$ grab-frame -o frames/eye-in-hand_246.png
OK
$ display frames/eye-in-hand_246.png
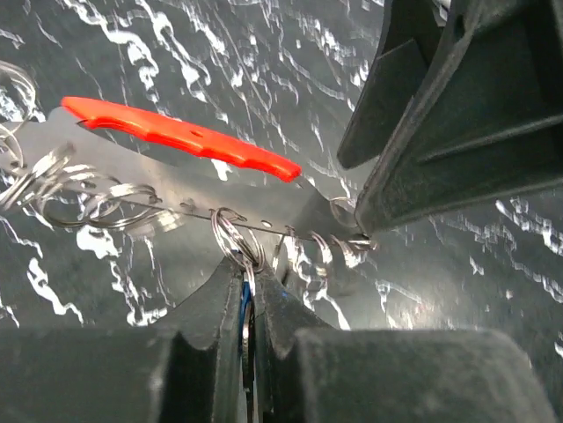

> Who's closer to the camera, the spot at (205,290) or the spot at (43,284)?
The spot at (205,290)
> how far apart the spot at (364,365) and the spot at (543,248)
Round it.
41 cm
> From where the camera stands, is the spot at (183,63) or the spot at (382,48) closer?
The spot at (382,48)
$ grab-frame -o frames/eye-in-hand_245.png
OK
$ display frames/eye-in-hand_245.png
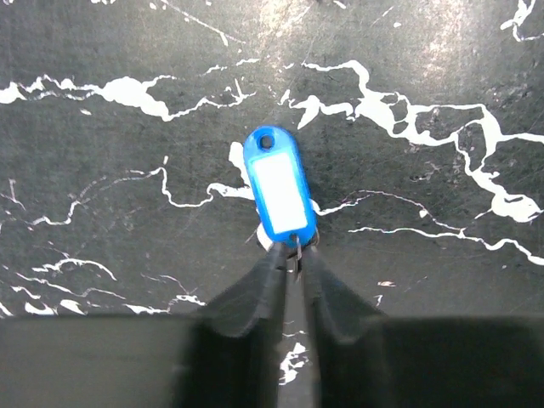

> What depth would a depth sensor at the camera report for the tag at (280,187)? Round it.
14 cm
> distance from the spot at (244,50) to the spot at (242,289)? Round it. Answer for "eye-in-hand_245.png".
9 cm
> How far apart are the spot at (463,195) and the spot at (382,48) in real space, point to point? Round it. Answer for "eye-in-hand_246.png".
11 cm
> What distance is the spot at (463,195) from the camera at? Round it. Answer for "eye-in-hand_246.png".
15 cm
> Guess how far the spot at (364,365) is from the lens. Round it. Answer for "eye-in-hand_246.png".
3 cm
